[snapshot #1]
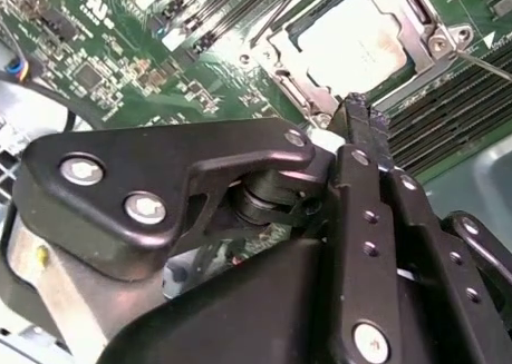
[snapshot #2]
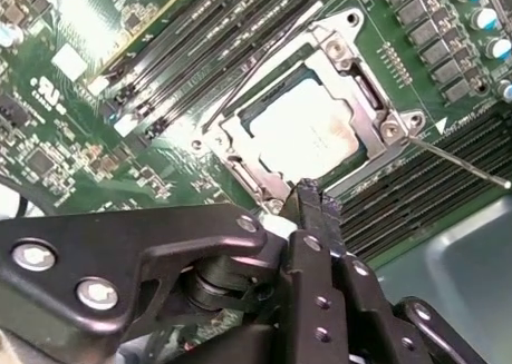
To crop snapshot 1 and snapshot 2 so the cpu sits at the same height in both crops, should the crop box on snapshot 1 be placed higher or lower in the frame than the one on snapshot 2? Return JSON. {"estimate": "higher"}
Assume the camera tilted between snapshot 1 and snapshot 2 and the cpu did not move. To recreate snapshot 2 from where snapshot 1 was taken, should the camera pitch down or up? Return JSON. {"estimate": "up"}
